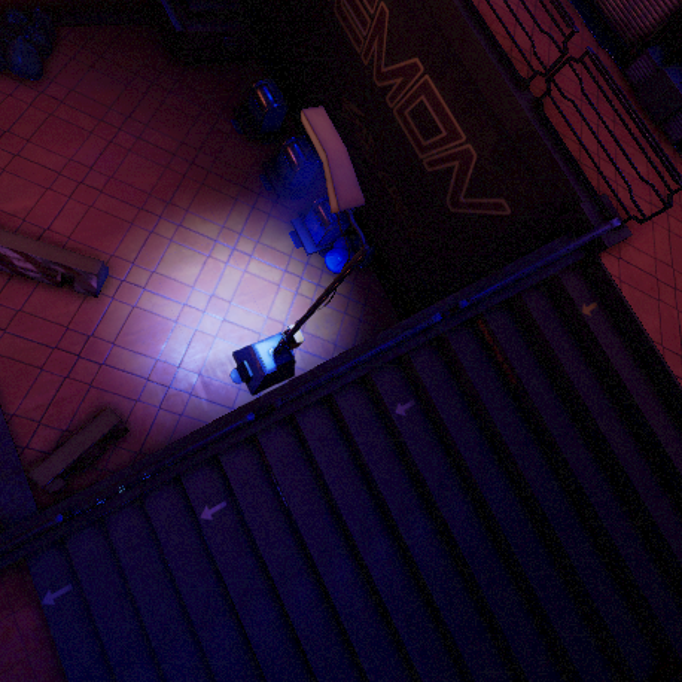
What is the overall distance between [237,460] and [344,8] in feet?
32.6

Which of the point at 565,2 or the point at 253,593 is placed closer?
the point at 253,593

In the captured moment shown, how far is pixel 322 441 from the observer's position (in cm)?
813

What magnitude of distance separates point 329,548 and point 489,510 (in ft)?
8.55

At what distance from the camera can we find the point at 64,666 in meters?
8.39

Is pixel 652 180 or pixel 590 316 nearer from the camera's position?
pixel 590 316

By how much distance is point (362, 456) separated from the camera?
7942 mm

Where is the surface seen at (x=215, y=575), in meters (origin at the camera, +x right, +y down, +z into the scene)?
(-2.01, 3.75, 8.42)

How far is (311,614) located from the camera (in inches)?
318

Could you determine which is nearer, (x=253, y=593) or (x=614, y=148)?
(x=253, y=593)

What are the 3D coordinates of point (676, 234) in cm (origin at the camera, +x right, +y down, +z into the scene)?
(652, -208, 863)

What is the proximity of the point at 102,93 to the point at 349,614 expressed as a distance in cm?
1236

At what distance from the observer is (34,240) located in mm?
9156

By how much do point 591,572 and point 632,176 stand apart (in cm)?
710

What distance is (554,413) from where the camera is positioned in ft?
25.2

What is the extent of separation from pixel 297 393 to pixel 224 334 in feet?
15.2

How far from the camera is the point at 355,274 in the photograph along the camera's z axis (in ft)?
40.9

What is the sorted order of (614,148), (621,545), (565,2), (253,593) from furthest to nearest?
(565,2), (614,148), (253,593), (621,545)

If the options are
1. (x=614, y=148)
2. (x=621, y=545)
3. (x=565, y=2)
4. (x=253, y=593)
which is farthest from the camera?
(x=565, y=2)

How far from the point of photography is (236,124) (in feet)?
41.0

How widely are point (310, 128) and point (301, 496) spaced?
5.68 meters

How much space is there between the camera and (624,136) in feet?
29.7

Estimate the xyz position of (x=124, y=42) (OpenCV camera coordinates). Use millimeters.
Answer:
(-5622, -7826, 12021)
